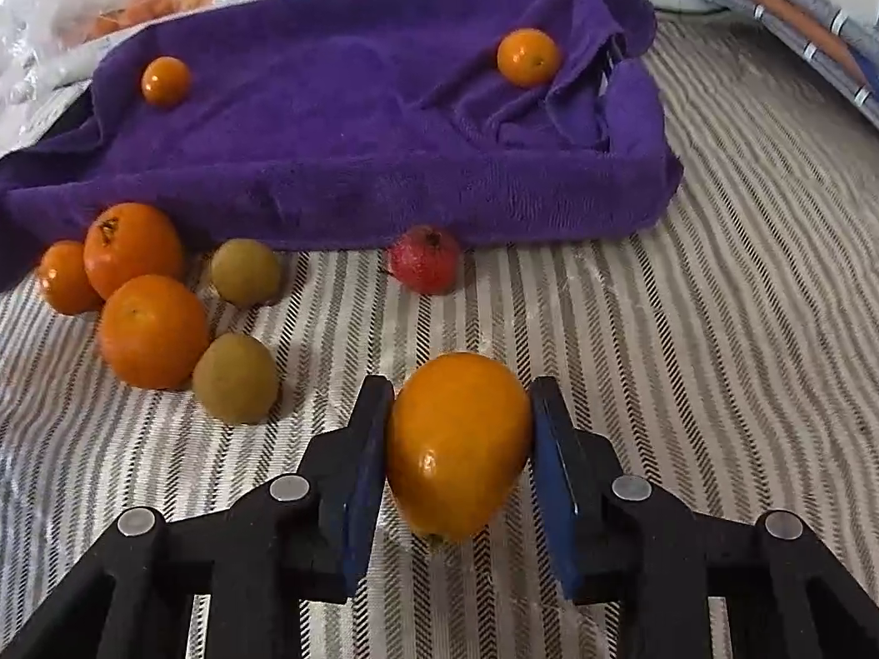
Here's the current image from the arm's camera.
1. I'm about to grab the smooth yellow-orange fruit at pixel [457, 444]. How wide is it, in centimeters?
2.9 centimeters
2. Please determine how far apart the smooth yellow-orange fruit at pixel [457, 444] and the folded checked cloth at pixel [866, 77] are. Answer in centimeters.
29.6 centimeters
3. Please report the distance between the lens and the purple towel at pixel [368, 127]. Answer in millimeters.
239 millimeters
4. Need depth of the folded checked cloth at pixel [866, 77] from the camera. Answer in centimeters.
21.2 centimeters
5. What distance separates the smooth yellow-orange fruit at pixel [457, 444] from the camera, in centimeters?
9.6 centimeters
